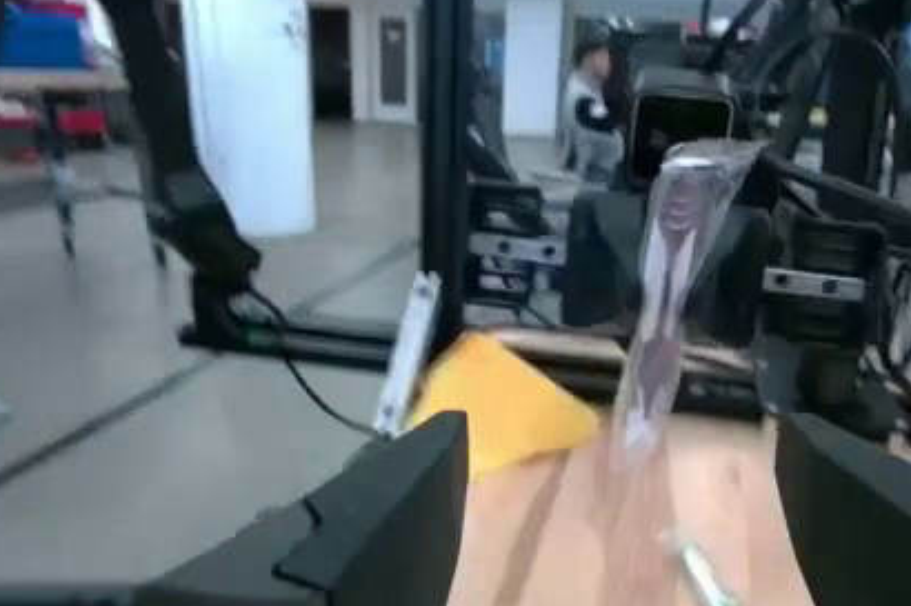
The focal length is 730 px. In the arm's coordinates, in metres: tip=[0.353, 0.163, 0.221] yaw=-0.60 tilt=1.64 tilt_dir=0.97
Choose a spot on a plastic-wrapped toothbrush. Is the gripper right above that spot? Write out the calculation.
Plastic-wrapped toothbrush: pixel (716, 600)
Where the gripper would land: below the image
Offset right in the image ≈ 0.091 m
Offset up in the image ≈ 0.253 m
Image right, in the arm's axes = (cos(yaw), sin(yaw)) = (cos(-0.60), sin(-0.60)) = (0.825, -0.565)
Image up, in the arm's axes = (-sin(yaw), cos(yaw)) = (0.565, 0.825)
Move = offset right × image right + offset up × image up = 0.091 × (0.825, -0.565) + 0.253 × (0.565, 0.825) = (0.218, 0.157) m
Goal = tip + move = (0.353, 0.163) + (0.218, 0.157) = (0.571, 0.320) m
Distance to move = √(0.218² + 0.157²) = 0.269 m
Lined up (within 0.02 m)? 0.269 ≥ 0.02, so no
